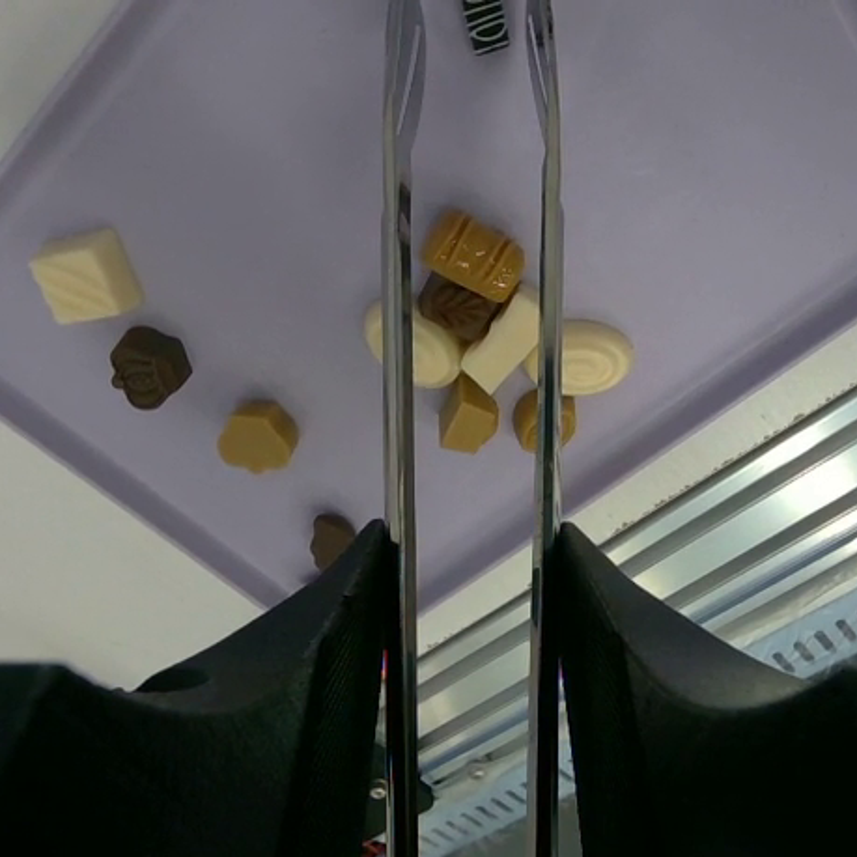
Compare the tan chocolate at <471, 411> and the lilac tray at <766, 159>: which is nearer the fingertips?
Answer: The tan chocolate.
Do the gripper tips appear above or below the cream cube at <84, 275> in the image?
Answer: Below.
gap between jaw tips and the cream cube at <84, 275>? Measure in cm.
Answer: 17.1 centimeters.
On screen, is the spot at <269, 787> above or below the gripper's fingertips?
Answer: Below.
